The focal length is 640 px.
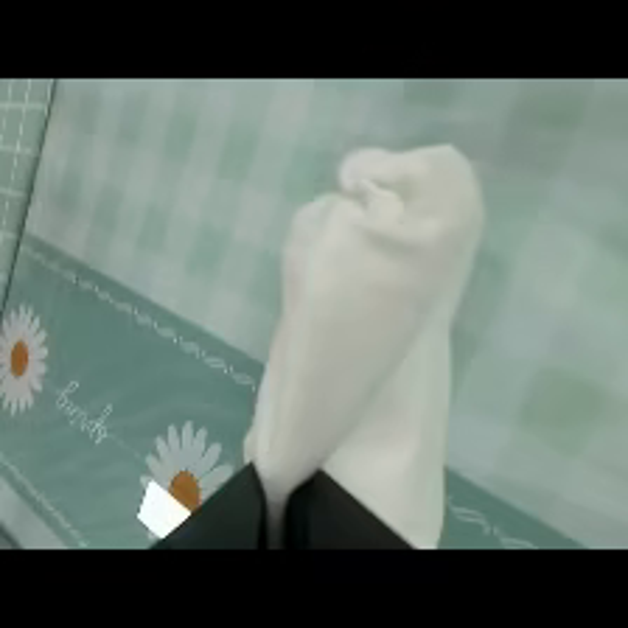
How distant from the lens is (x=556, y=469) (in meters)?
0.361

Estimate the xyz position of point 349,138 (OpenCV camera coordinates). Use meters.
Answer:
(0.052, -0.143, 0.438)

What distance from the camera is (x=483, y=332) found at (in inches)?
15.09

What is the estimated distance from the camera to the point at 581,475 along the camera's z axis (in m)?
0.352

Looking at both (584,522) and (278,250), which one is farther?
(278,250)

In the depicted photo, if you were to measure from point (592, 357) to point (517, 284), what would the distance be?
0.057 meters

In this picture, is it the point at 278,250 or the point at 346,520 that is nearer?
the point at 346,520

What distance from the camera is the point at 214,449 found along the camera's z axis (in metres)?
0.531

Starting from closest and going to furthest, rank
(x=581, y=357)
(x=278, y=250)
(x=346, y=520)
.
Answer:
(x=346, y=520)
(x=581, y=357)
(x=278, y=250)

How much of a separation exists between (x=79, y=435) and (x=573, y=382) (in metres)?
0.486

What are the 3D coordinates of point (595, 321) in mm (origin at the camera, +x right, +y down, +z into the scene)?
(172, -15, 342)

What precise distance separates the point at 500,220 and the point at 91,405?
443mm

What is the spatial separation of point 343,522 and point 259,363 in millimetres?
356

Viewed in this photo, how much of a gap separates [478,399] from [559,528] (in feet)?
0.274

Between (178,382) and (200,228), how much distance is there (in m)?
0.135

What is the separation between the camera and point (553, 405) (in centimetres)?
35.9

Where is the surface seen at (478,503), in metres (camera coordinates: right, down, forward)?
(0.124, 0.094, 0.390)

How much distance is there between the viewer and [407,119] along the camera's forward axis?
40.6cm

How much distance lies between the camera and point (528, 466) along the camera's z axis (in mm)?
371

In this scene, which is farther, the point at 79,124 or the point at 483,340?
the point at 79,124

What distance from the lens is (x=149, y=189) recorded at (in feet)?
1.928

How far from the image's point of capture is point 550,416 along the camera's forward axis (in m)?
0.361

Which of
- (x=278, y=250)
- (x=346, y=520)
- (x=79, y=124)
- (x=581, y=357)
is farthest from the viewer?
(x=79, y=124)
